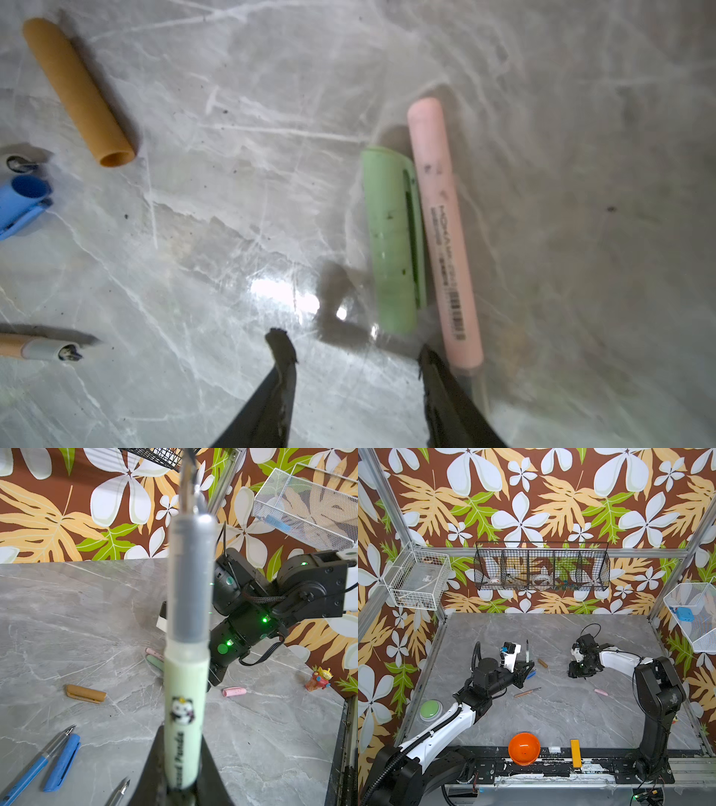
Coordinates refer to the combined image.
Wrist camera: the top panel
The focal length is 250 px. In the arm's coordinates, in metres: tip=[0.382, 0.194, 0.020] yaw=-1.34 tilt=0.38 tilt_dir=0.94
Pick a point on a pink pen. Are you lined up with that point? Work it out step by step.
Pink pen: pixel (444, 233)
Spot straight below the gripper: (360, 350)
Error right in the image ≈ 0.028 m
Error up in the image ≈ 0.050 m
Image right, in the arm's axes = (cos(yaw), sin(yaw)) = (cos(-1.34), sin(-1.34)) = (0.229, -0.973)
Image up, in the arm's axes = (-sin(yaw), cos(yaw)) = (0.973, 0.229)
Move = error right * image right + error up * image up = 0.028 * (0.229, -0.973) + 0.050 * (0.973, 0.229) = (0.055, -0.016) m
Goal = tip + move = (0.382, 0.194) + (0.055, -0.016) = (0.437, 0.178) m
Distance to move = sqrt(0.055^2 + (-0.016)^2) = 0.057 m
Lined up (within 0.02 m)? 0.057 >= 0.02, so no
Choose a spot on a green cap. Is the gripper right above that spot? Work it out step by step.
Green cap: pixel (391, 239)
Spot straight below the gripper: (360, 350)
Error right in the image ≈ 0.012 m
Error up in the image ≈ 0.047 m
Image right, in the arm's axes = (cos(yaw), sin(yaw)) = (cos(-1.34), sin(-1.34)) = (0.229, -0.973)
Image up, in the arm's axes = (-sin(yaw), cos(yaw)) = (0.973, 0.229)
Move = error right * image right + error up * image up = 0.012 * (0.229, -0.973) + 0.047 * (0.973, 0.229) = (0.048, -0.001) m
Goal = tip + move = (0.382, 0.194) + (0.048, -0.001) = (0.430, 0.193) m
Distance to move = sqrt(0.048^2 + (-0.001)^2) = 0.048 m
Lined up (within 0.02 m)? 0.048 >= 0.02, so no
